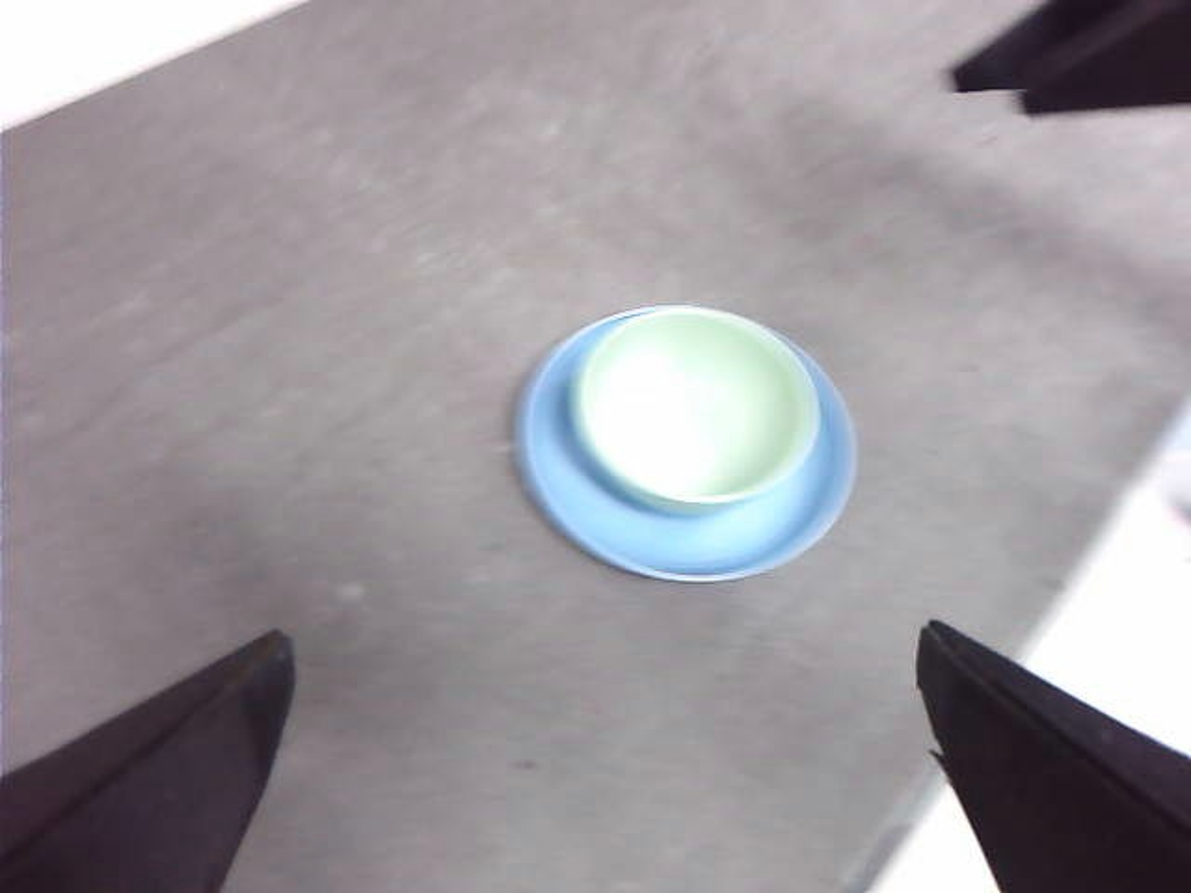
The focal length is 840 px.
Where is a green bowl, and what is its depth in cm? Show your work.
Position in the image: (696, 404)
Edges: (616, 329), (772, 484)
Span in the image = √((772 − 616)² + (484 − 329)²) = 220 px
Actual span ≈ 13.1 cm
Distance = focal length × actual span ÷ span in the image = 840 × 13.1 ÷ 220 = 50.0 cm
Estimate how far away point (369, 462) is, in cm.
51.6
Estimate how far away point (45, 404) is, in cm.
52.7
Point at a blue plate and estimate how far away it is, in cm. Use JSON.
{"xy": [750, 538], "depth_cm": 49.2}
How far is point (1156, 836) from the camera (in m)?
0.075
